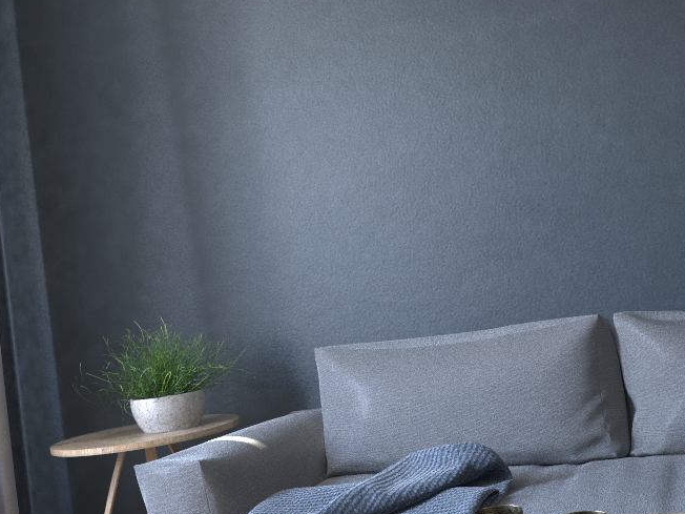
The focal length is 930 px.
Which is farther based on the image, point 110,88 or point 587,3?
point 110,88

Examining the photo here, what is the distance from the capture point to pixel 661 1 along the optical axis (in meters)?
2.75

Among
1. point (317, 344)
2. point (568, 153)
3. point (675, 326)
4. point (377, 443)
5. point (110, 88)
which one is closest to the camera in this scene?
point (675, 326)

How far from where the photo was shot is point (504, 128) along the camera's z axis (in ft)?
9.59

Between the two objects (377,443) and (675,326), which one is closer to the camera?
(675,326)

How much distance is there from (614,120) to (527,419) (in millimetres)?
947

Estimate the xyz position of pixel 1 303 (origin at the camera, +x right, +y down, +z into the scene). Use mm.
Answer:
(-1333, 181, 3613)

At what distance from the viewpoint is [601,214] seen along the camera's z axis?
9.25ft

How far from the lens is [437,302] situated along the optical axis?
301 centimetres

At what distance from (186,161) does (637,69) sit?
1563 mm

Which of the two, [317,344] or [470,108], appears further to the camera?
[317,344]

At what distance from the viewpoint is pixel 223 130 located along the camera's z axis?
3.29 meters

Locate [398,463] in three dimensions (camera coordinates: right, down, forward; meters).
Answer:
(0.14, 0.52, 2.38)

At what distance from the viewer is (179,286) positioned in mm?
3359

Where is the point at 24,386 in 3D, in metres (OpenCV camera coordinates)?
(-1.24, 0.50, 3.62)

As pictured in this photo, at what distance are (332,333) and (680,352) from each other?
3.82 feet

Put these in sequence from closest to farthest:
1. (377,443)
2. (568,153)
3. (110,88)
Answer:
(377,443) → (568,153) → (110,88)

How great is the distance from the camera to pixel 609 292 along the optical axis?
2.81m

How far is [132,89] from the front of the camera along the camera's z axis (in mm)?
3431

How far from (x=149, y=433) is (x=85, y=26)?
5.28 ft

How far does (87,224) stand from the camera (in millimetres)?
3508

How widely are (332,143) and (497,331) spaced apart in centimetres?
89

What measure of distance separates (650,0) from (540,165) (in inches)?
22.8
